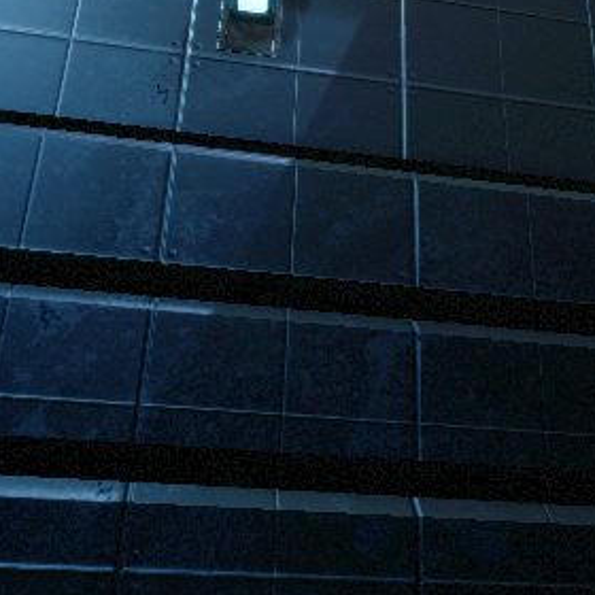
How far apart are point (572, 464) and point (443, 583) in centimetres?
98

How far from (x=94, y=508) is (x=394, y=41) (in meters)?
3.47

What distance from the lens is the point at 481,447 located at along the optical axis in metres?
3.97

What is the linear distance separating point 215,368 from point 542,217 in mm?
2254

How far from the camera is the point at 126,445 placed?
364cm

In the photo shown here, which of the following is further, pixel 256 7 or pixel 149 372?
pixel 256 7

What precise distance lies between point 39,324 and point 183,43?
80.3 inches

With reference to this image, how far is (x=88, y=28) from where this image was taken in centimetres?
422

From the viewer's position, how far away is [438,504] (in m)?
3.93

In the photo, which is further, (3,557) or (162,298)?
(162,298)

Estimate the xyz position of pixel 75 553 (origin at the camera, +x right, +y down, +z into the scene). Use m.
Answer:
(-1.07, 1.18, 3.50)

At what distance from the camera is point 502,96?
4.70 m

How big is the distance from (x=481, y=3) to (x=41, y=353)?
3883 millimetres

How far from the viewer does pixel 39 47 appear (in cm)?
413

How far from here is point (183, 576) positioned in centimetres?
357

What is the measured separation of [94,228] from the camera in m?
3.79

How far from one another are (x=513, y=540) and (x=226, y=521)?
1526mm

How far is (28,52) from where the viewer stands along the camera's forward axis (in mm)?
4116

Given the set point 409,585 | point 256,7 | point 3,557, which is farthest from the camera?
point 256,7

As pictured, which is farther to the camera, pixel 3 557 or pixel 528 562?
pixel 528 562

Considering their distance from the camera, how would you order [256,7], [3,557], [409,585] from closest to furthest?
[3,557], [409,585], [256,7]

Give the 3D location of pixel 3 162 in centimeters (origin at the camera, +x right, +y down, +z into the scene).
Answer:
(-168, -78, 375)

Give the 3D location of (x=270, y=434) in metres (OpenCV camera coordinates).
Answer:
(-0.15, 0.69, 3.77)
